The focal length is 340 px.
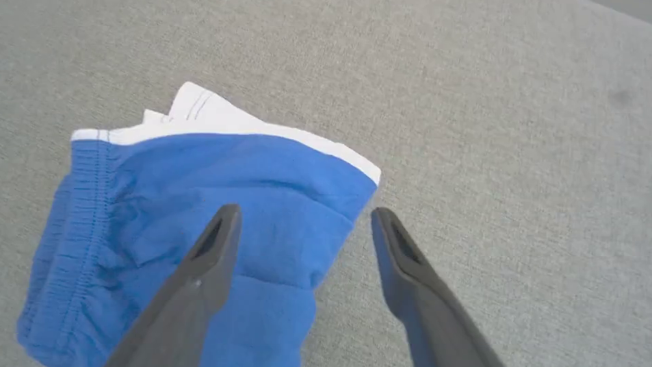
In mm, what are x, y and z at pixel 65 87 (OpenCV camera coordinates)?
(-178, -65, 212)

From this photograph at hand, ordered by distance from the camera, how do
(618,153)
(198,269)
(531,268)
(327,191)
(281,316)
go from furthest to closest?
(618,153), (531,268), (327,191), (281,316), (198,269)

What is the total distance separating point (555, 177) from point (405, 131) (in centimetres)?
9.8

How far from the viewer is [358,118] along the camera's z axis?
225 mm

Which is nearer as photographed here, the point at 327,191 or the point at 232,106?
the point at 327,191

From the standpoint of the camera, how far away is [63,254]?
14.7cm

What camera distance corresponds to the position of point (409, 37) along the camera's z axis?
0.832 ft

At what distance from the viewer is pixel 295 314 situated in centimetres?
15.7

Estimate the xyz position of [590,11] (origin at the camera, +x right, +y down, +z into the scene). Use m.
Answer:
(0.216, -0.141, 0.290)

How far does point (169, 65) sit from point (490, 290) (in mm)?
248

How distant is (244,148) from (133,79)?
0.113m

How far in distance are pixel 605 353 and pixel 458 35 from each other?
8.69 inches

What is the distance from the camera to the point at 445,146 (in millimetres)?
225

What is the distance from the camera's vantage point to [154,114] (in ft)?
0.688

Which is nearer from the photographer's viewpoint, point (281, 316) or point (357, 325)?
point (281, 316)

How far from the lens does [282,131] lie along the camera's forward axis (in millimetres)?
197

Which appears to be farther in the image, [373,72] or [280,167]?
[373,72]

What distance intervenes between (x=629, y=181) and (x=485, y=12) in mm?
155

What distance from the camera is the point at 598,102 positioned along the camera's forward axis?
0.828 ft

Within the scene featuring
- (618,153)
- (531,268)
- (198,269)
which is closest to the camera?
(198,269)

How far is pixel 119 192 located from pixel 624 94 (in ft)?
1.116

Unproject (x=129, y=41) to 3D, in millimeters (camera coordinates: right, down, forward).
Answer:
(-140, -102, 228)

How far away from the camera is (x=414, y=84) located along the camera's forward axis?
239 mm
